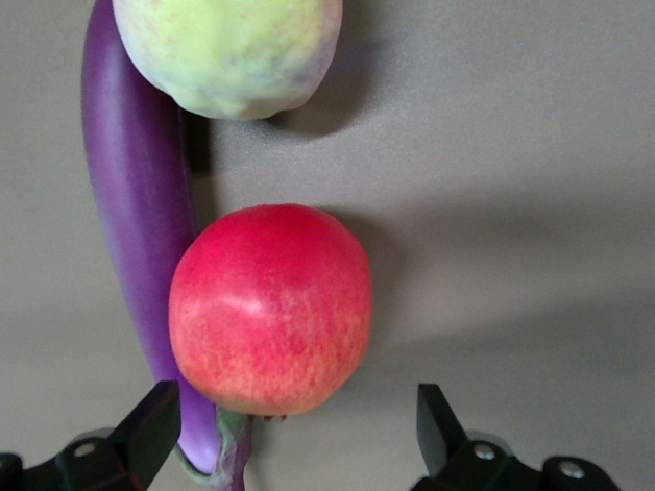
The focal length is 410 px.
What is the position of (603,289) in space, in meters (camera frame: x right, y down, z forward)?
(0.114, 0.018, 0.164)

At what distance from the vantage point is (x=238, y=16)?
0.360ft

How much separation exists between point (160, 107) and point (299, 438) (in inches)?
6.85

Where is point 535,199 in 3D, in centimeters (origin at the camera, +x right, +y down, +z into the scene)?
(8.5, -1.9, 16.4)

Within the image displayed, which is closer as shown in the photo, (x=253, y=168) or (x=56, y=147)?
(x=253, y=168)

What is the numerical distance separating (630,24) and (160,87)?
0.547 feet

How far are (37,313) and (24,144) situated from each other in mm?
97

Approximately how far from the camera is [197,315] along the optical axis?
12.7 cm

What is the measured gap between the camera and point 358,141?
17.4 cm

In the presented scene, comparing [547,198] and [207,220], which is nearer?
[547,198]

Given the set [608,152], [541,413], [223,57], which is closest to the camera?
[223,57]

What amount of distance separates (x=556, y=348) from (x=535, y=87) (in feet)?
0.360

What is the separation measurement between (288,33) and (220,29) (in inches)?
0.74

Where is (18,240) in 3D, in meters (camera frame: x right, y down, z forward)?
(-0.176, -0.003, 0.228)

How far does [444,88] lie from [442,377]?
0.129m

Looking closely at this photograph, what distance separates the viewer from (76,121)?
204 mm

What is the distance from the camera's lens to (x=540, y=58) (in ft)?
0.501

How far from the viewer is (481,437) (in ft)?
0.562

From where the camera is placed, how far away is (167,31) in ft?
0.372

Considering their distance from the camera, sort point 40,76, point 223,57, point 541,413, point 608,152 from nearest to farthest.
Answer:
point 223,57, point 608,152, point 541,413, point 40,76

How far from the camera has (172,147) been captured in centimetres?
16.2

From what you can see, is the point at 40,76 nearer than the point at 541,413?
No

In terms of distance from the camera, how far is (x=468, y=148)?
0.542 ft
